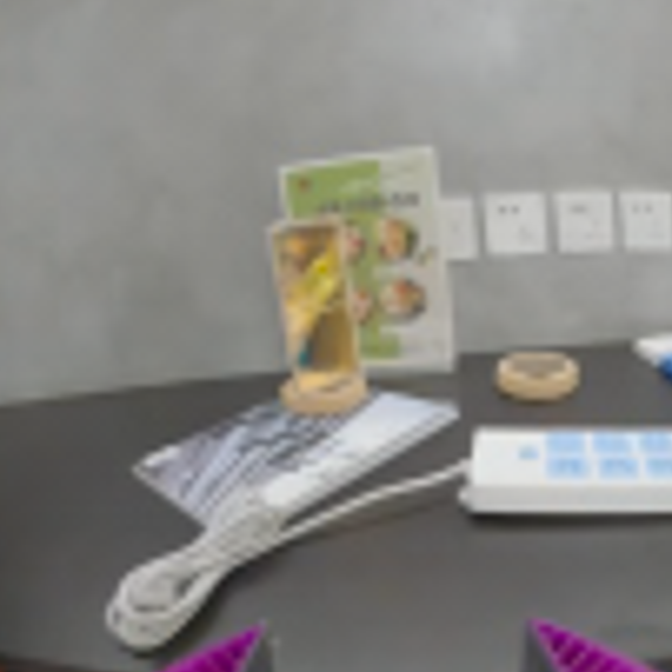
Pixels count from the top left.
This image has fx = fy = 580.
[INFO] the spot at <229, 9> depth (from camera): 782 millimeters.
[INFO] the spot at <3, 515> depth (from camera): 573 millimeters.
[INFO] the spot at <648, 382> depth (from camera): 659 millimeters.
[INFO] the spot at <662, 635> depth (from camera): 282 millimeters.
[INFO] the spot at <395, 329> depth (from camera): 811 millimeters.
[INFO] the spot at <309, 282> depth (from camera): 674 millimeters.
